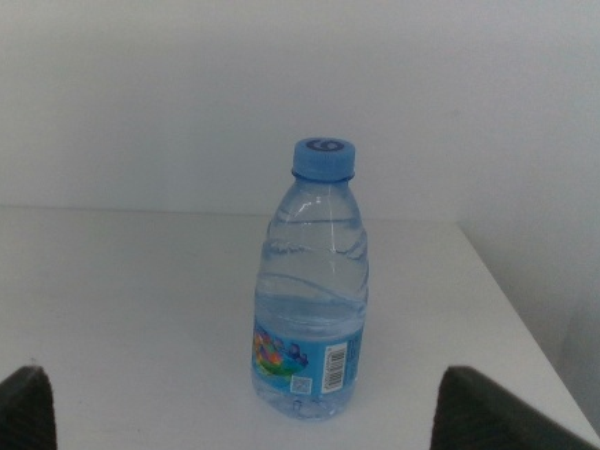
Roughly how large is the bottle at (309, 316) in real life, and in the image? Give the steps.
True size: about 16.6 cm
Edge pixels: (305, 419), (318, 138)
Size in pixels = sqrt((318 - 305)^2 + (419 - 138)^2) = 281 px
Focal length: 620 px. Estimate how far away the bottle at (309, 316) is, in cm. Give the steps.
Distance from the camera = focal length * true size / size in pixels = 620 * 16.6 / 281 = 36.6 cm
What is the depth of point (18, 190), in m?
0.659
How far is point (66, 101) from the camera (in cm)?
60.8
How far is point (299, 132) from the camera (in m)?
0.608
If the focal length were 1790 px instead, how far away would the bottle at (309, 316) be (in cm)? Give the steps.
Distance from the camera = focal length * true size / size in pixels = 1790 * 16.6 / 281 = 105.7 cm
